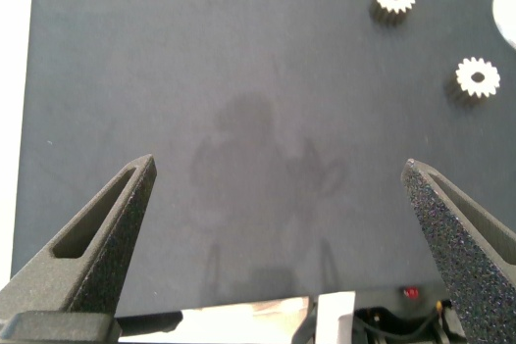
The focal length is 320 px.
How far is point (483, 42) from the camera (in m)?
0.360
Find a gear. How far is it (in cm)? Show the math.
Location: (474, 84)
Opposite edges: (455, 72), (496, 92)
Span in the image = √((496 − 455)² + (92 − 72)²) = 46 px
True span ≈ 4.4 cm
Depth = focal length × true span / span in the image = 320 × 4.4 / 46 = 30.6 cm
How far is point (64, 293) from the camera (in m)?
0.067
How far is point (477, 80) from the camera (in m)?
0.333
